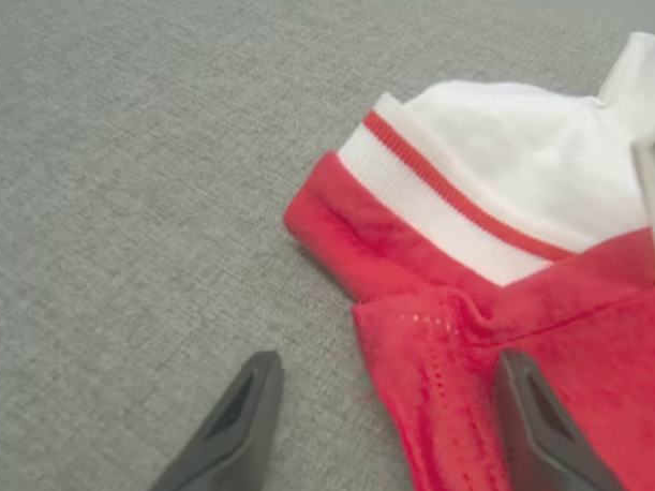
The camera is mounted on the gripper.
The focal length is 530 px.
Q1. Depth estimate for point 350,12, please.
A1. About 8.2 in

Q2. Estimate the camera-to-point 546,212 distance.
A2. About 4.3 in

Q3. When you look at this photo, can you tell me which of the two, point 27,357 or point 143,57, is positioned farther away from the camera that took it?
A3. Point 143,57

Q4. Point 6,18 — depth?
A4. About 7.7 in

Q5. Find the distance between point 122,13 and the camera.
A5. About 7.9 in

